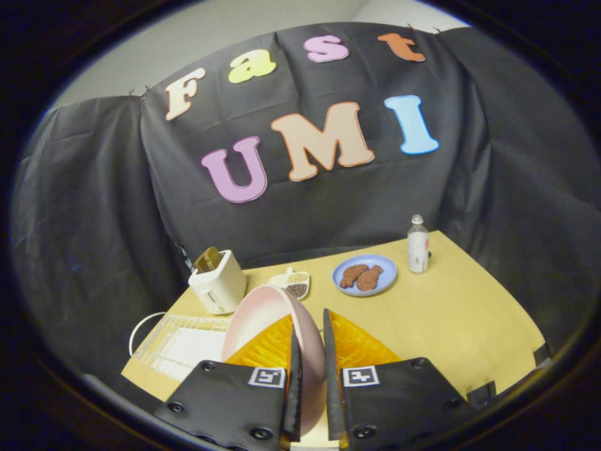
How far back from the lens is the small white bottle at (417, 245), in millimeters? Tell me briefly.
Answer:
About 486 millimetres.
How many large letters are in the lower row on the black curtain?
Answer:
There are three letters in the lower row.
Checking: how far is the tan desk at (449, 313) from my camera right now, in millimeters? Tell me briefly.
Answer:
Around 342 millimetres.
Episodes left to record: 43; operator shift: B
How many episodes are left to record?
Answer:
There are 43 episodes left to record.
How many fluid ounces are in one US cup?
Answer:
There are 8 fluid ounces in one US cup.
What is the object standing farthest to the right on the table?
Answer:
It is a bottle.
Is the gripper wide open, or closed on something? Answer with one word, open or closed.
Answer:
Closed
